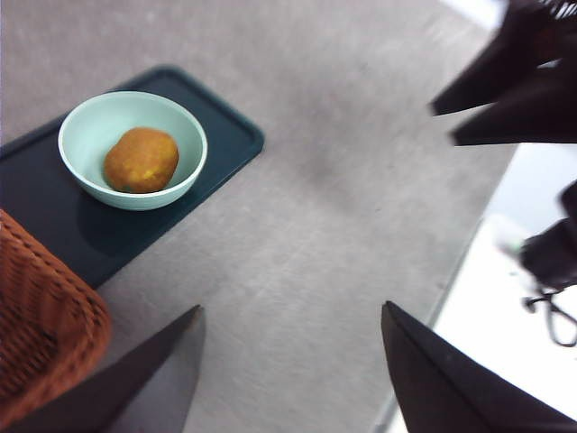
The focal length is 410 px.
pixel column 99, row 78 depth value	46.7 centimetres
pixel column 190, row 207 depth estimate	40.7 centimetres
dist pixel column 99, row 78 to pixel column 38, row 194	16.8 centimetres
camera range to pixel column 38, row 194	37.1 centimetres
